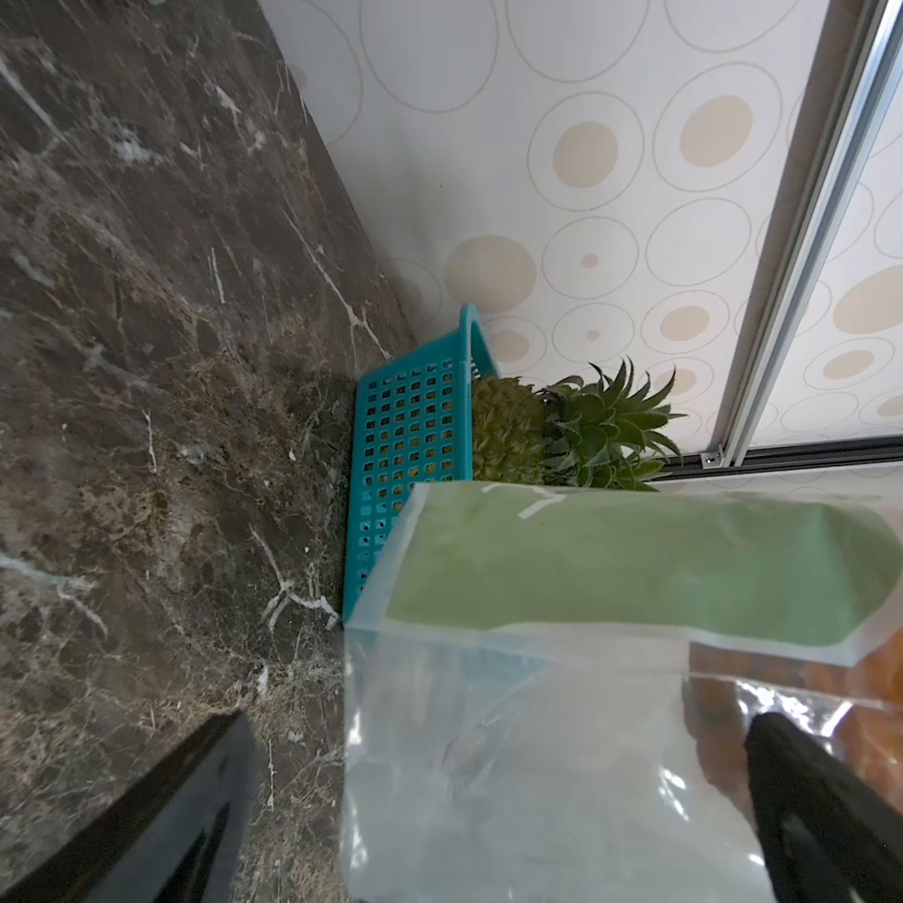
Question: How far forward until the jaws are level with the teal basket at (411, 405)?
Answer: 11.3 inches

Question: Which way to the teal basket at (411, 405) from the tool tip, left or right?
Answer: Left

